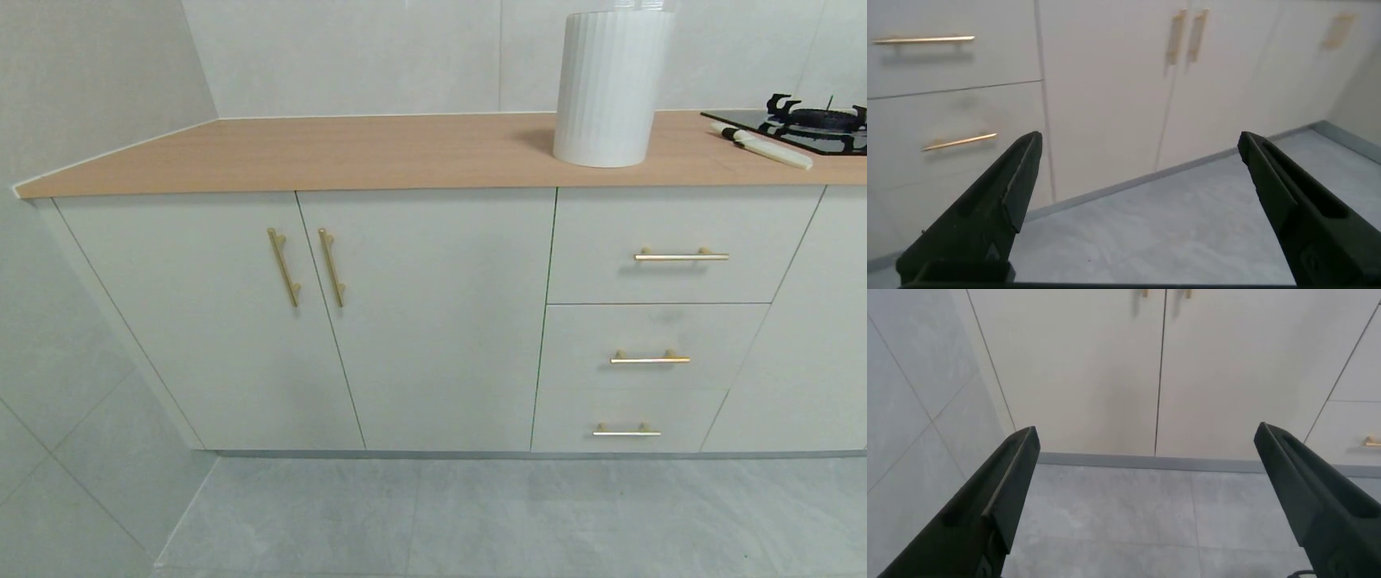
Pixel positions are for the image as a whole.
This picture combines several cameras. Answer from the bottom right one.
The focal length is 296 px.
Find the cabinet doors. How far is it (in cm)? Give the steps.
Location: (1109, 363)
Opposite edges: (997, 368), (1158, 368)
Apparent size = 1158 - 997 = 161 px
Real size ≈ 38.1 cm
Distance from the camera = focal length × real size / apparent size = 296 × 38.1 / 161 = 70.0 cm
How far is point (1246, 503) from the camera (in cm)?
89.2
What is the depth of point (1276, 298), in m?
0.559
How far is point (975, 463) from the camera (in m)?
0.697
